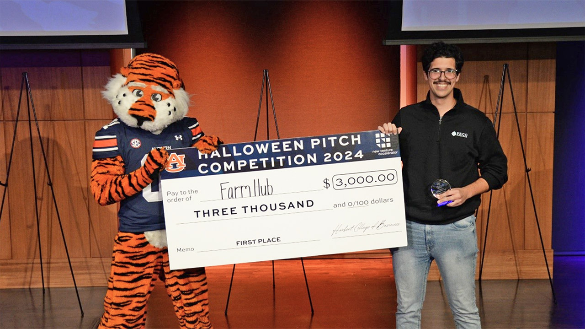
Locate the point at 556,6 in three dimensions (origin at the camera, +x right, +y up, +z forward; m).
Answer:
(1.93, 1.15, 3.90)

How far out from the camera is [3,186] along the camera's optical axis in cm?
418

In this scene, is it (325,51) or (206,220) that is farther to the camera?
(325,51)

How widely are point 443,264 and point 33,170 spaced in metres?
3.02

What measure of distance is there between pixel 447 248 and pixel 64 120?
3.16m

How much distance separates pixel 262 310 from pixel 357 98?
2217mm

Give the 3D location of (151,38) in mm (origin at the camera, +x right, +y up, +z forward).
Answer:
(-1300, 1159, 4898)

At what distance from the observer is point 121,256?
2.38 meters

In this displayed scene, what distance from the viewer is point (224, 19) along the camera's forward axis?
16.0 ft

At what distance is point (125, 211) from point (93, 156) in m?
0.29

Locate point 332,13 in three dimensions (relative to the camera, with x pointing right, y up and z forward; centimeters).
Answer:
(37, 138, 490)

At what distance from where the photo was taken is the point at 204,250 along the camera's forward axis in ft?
7.98

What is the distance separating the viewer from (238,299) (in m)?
3.89

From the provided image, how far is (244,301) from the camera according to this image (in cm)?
383

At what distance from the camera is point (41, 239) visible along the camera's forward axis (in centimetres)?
424

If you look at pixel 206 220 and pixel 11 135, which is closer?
pixel 206 220

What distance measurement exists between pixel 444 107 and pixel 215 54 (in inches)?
118

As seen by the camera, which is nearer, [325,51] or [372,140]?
[372,140]

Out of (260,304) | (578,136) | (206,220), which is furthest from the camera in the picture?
(578,136)

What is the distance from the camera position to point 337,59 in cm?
493

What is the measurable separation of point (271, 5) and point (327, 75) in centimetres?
82

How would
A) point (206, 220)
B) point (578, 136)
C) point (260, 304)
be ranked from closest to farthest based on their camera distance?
point (206, 220)
point (260, 304)
point (578, 136)

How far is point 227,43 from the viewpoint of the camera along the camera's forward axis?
4906 mm
